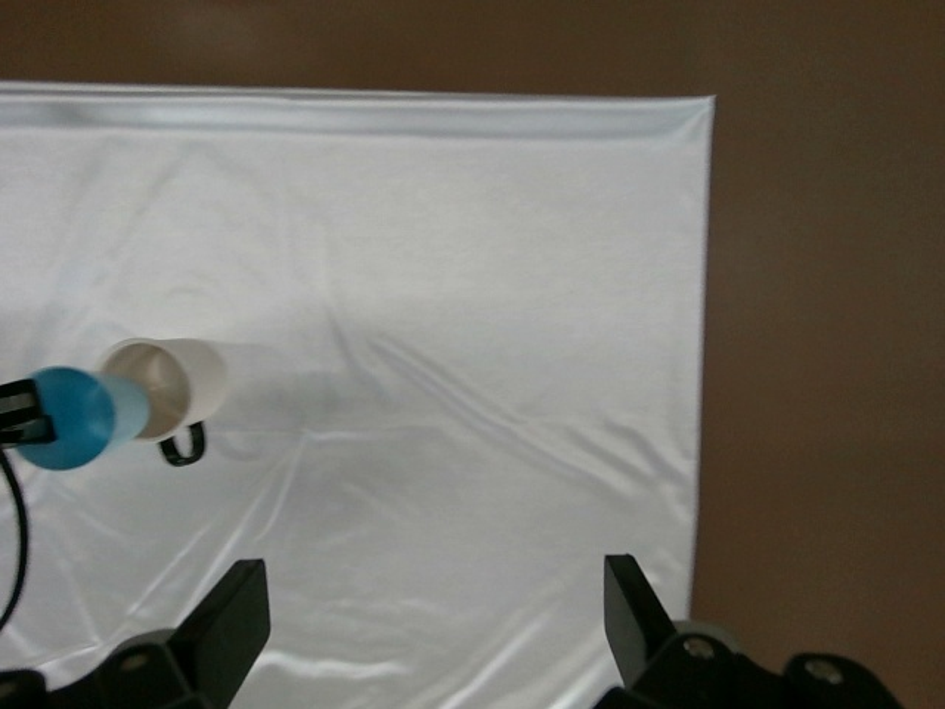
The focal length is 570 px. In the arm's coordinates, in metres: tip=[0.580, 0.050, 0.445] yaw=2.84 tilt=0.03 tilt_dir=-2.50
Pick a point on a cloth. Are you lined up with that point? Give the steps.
Cloth: pixel (445, 266)
Spot straight below the gripper: (453, 385)
Offset right in the image ≈ -0.006 m
Offset up in the image ≈ 0.109 m
Image right, in the arm's axes = (cos(yaw), sin(yaw)) = (cos(2.84), sin(2.84)) = (-0.955, 0.297)
Image up, in the arm's axes = (-sin(yaw), cos(yaw)) = (-0.297, -0.955)
Move = offset right · image right + offset up · image up = -0.006 · (-0.955, 0.297) + 0.109 · (-0.297, -0.955) = (-0.027, -0.106) m
New position = tip + move = (0.580, 0.050) + (-0.027, -0.106) = (0.553, -0.056) m
Length of the move = √((-0.027)² + (-0.106)²) = 0.109 m
Lined up (within 0.02 m)? 0.109 ≥ 0.02, so no
